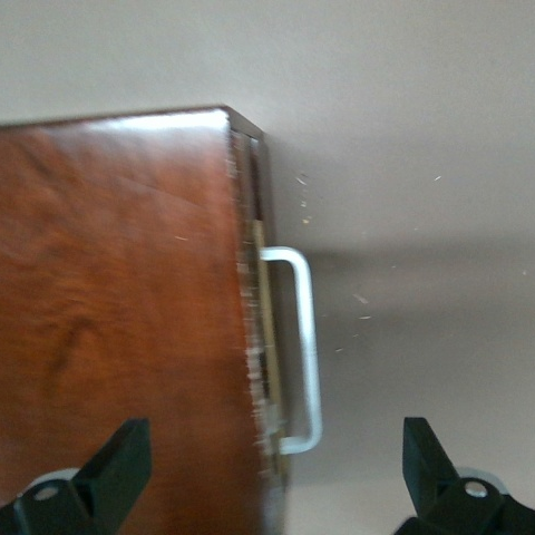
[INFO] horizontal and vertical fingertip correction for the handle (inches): 0.3 to the right and 2.1 up
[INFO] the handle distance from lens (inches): 12.6
